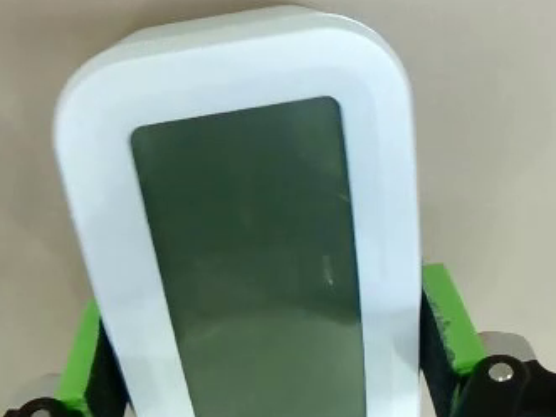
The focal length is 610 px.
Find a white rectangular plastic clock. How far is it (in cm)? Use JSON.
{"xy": [237, 147], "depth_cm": 10.8}
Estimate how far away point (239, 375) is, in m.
0.125
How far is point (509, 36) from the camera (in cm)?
15.8
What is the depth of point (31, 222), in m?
0.165
